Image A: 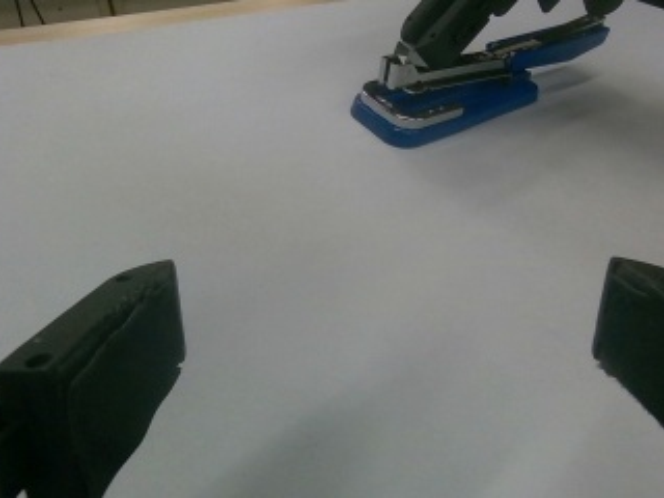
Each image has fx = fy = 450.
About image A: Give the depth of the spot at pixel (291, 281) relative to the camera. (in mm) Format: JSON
{"answer_mm": 186}
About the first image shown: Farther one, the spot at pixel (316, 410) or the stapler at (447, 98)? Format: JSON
{"answer": "stapler at (447, 98)"}
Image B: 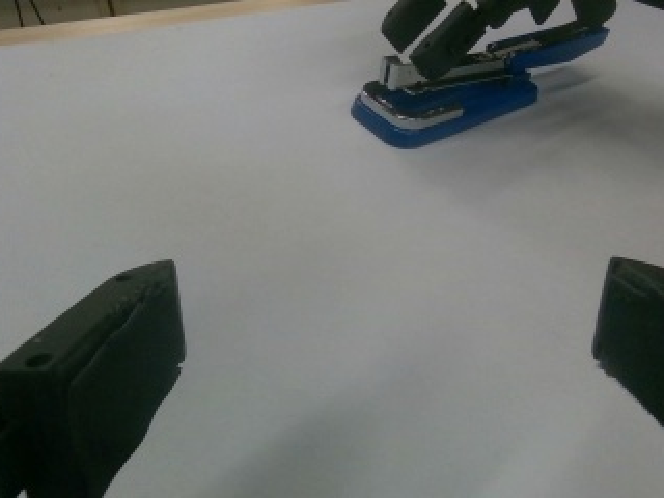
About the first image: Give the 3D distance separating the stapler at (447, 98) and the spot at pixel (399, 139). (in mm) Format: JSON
{"answer_mm": 45}
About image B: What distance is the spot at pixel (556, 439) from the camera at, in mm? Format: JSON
{"answer_mm": 147}
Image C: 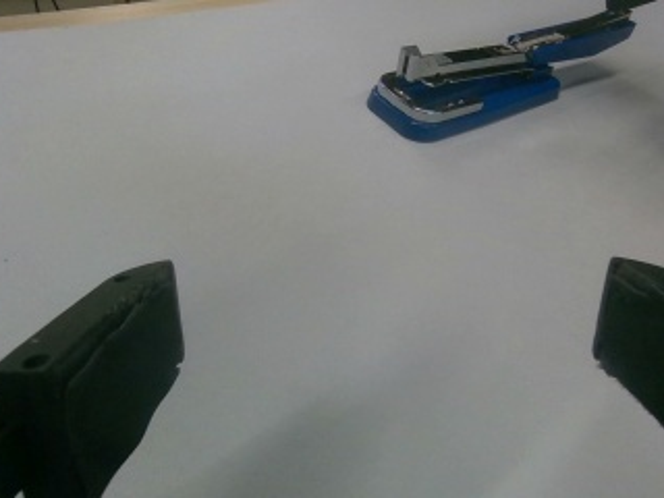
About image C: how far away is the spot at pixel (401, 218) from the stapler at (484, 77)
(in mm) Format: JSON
{"answer_mm": 124}
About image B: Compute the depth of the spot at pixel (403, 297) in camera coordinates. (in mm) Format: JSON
{"answer_mm": 184}
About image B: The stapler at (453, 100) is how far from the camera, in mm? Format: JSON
{"answer_mm": 277}
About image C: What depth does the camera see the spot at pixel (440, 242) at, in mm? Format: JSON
{"answer_mm": 200}
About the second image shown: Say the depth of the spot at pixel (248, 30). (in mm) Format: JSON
{"answer_mm": 368}
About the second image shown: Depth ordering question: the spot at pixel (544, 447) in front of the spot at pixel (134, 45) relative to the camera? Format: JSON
{"answer": true}
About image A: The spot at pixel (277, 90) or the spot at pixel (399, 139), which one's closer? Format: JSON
{"answer": "spot at pixel (399, 139)"}
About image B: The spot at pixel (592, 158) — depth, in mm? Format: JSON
{"answer_mm": 269}
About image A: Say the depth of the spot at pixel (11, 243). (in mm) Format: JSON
{"answer_mm": 191}
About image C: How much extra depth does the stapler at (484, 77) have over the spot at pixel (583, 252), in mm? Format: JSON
{"answer_mm": 68}
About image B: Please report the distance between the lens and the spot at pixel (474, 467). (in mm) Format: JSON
{"answer_mm": 139}
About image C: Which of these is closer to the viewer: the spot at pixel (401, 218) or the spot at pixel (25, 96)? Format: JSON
{"answer": "spot at pixel (401, 218)"}
